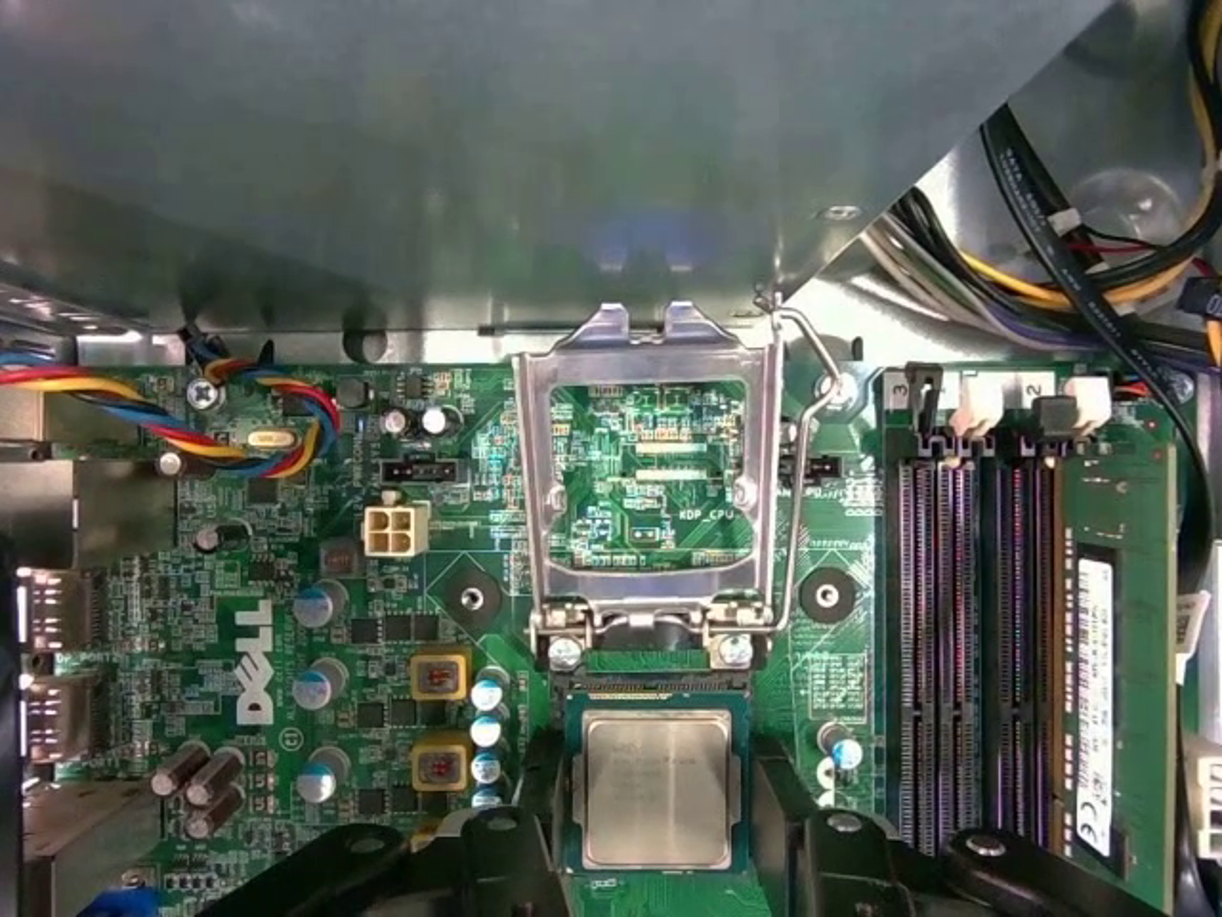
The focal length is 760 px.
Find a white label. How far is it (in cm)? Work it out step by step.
Location: (1096, 663)
Edges: (1093, 847), (1095, 560)
Size in pixels = sqrt((1095 - 1093)^2 + (847 - 560)^2) = 287 px
Physical size ≈ 5.4 cm
Depth = focal length * physical size / size in pixels = 760 * 5.4 / 287 = 14.3 cm
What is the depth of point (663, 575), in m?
0.154
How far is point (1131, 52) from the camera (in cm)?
17.2
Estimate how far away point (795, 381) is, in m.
0.161
